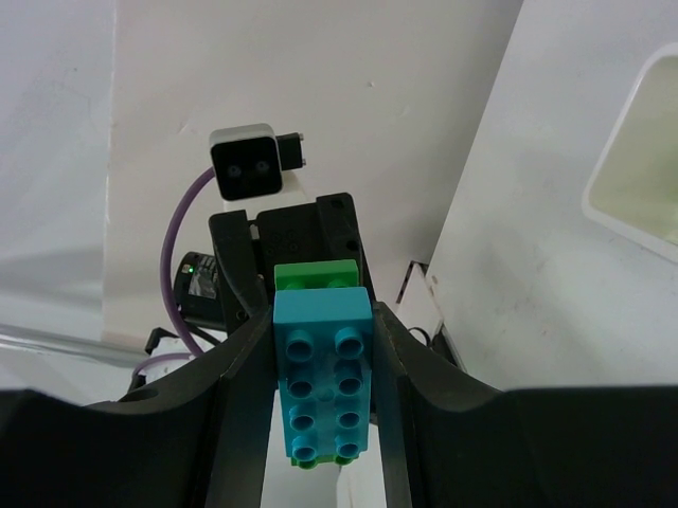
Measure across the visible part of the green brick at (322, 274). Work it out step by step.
True size ~ 3.1 cm
Opposite edges: (274, 278), (357, 272)
Apparent size = sqrt((357 - 274)**2 + (278 - 272)**2) = 83 px
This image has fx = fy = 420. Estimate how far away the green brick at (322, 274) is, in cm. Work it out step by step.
Depth = focal length * true size / apparent size = 420 * 3.1 / 83 = 15.7 cm
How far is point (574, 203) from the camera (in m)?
0.363
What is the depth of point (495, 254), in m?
0.486
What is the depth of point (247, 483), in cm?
9.3
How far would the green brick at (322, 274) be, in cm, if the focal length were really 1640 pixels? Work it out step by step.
Depth = focal length * true size / apparent size = 1640 * 3.1 / 83 = 61.3 cm
